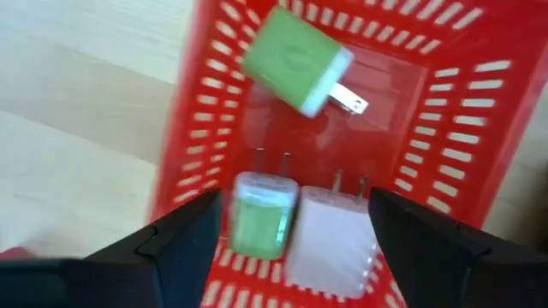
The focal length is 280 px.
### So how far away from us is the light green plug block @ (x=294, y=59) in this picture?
Relative to the camera, the light green plug block @ (x=294, y=59) sits at a depth of 4.3 inches.

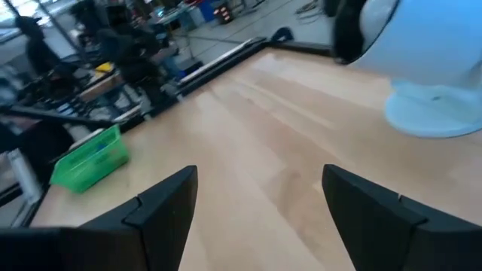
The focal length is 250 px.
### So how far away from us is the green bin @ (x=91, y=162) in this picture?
Relative to the camera, the green bin @ (x=91, y=162) sits at a depth of 19.6 inches.

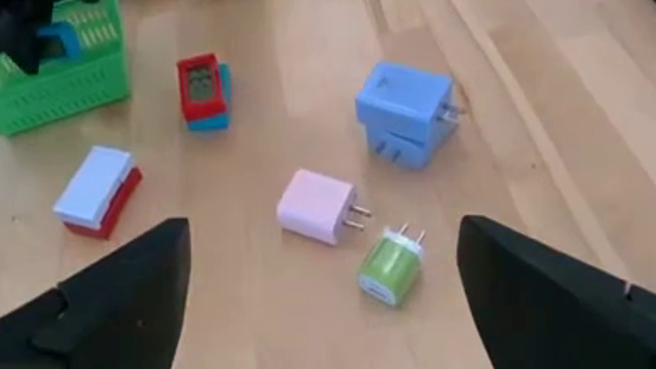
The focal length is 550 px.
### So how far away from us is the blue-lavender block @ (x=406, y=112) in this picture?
Relative to the camera, the blue-lavender block @ (x=406, y=112) sits at a depth of 14.6 inches.

